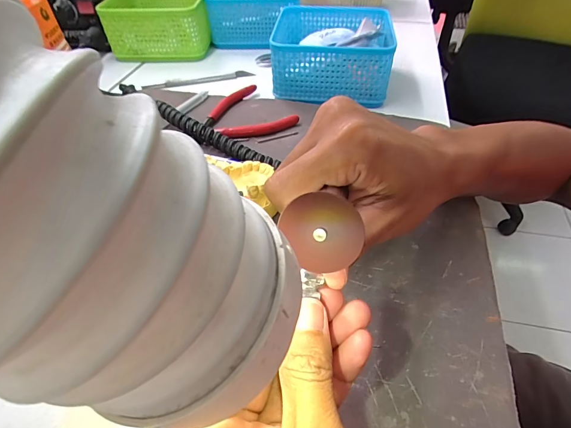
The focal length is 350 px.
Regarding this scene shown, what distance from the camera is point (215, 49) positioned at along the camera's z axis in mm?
515

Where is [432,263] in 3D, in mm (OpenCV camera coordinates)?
(101, 34, 234)

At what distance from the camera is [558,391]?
36.2 cm

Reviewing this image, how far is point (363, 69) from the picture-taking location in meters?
0.359

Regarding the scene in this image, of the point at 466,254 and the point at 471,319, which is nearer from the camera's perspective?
the point at 471,319

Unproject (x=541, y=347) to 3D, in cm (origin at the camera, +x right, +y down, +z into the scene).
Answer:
(74.8, 39.1, 97.9)

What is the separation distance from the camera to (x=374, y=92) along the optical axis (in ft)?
1.234

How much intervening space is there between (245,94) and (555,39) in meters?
1.424

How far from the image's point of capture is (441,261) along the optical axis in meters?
0.235

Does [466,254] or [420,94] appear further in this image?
[420,94]

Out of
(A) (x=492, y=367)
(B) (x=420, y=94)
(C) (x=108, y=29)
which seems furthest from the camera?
(C) (x=108, y=29)

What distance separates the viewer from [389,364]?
0.186 m

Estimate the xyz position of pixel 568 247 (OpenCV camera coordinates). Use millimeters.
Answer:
(834, 99, 997)

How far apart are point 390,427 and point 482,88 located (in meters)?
1.201

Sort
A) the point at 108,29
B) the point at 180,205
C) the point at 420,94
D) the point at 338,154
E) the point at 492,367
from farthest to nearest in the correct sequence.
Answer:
the point at 108,29
the point at 420,94
the point at 492,367
the point at 338,154
the point at 180,205

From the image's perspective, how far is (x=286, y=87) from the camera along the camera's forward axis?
38.5 cm

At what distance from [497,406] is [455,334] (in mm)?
40

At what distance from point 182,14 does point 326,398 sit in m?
0.477

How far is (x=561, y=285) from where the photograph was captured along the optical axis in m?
0.999

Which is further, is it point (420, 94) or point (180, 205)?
point (420, 94)

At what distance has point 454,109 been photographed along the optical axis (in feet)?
3.486

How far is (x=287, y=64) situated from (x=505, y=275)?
1001 millimetres

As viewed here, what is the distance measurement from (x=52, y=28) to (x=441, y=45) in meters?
2.213
